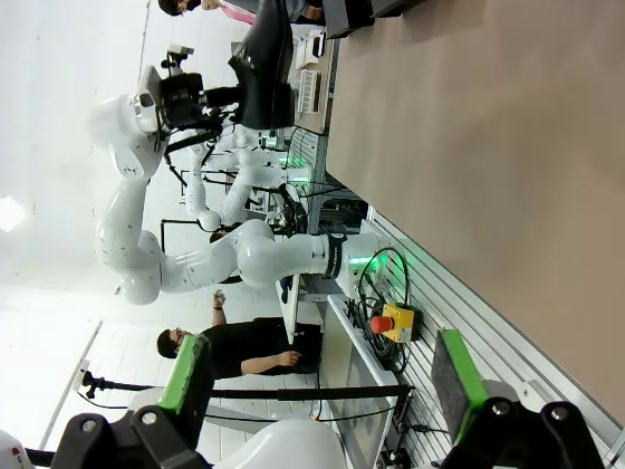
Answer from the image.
Input: which of the surface at <493, 69> and the surface at <547, 66> does the camera see from farther away
Output: surface at <493, 69>
Input: Estimate the camera's range to the surface at <98, 314>. Measure in metres. Number only.
Output: 3.640
Input: Which object lies further away from the lens, the surface at <537, 408> or the surface at <366, 112>?
Output: surface at <366, 112>
Input: From where this photo was taken, how far away is the surface at <602, 334>? Measure in metres. Number only.
Output: 0.266
Input: Quick one: depth of the surface at <403, 27>? Measure in metres. Number only.
Output: 0.689
Input: Estimate the real-world distance between the surface at <547, 66> and the surface at <366, 112>. Measure in metres. Number only.
Output: 0.580
